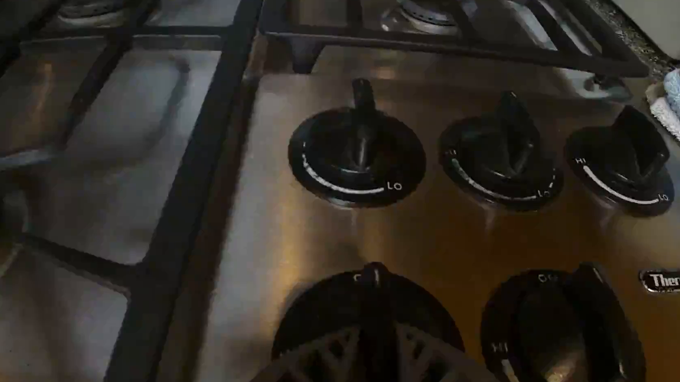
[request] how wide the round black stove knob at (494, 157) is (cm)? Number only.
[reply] 4.2
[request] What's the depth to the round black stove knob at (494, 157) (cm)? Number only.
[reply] 19.3
